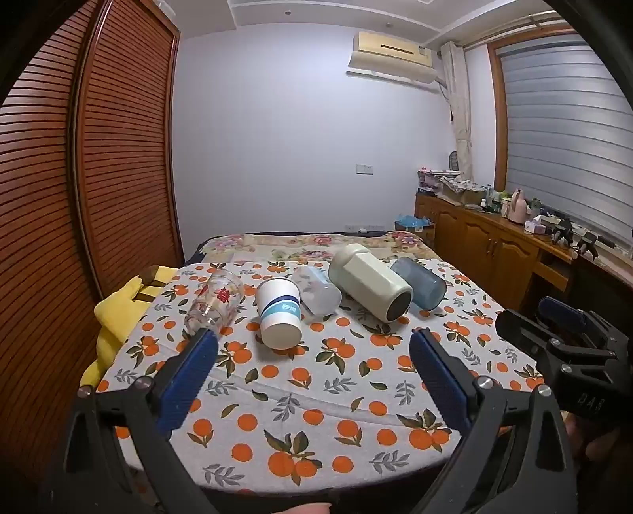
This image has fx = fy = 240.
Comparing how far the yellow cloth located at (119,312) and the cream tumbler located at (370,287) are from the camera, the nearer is the cream tumbler.
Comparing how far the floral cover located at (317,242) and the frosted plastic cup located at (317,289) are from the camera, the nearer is the frosted plastic cup.
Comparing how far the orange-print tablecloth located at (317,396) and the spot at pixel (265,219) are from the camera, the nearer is the orange-print tablecloth located at (317,396).
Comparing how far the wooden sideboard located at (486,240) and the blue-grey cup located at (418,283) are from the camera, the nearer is the blue-grey cup.
